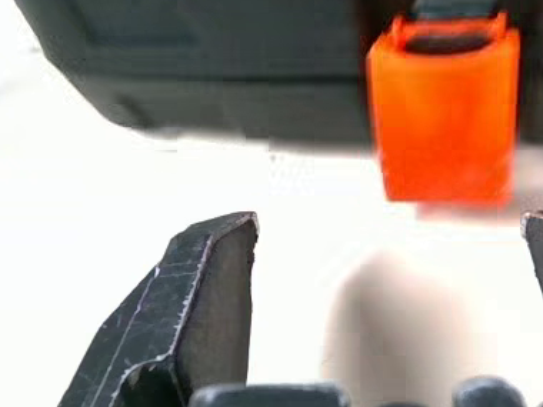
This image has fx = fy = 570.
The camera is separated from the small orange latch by 9.7 centimeters.
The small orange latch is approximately 2.6 centimeters in width.
